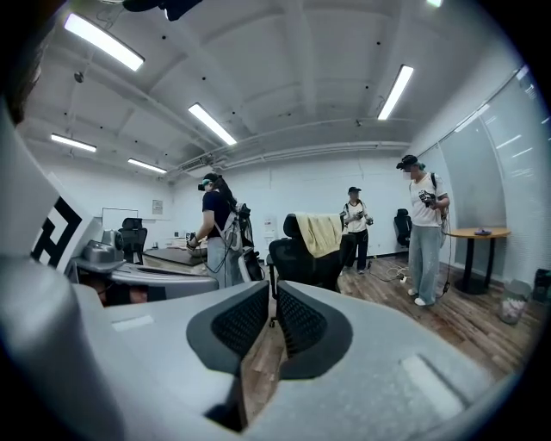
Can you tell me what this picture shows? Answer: It shows a white-walled room with a wood-look floor where three people wearing caps or headgear are standing among office chairs and tables, with a gripper's dark pads in the foreground.
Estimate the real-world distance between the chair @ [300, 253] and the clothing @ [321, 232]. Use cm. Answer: Approx. 23.4 cm
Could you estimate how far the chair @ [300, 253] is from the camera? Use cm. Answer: Approx. 70.6 cm
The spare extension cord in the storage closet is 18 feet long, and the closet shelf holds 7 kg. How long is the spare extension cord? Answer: The spare extension cord is 18 feet long.
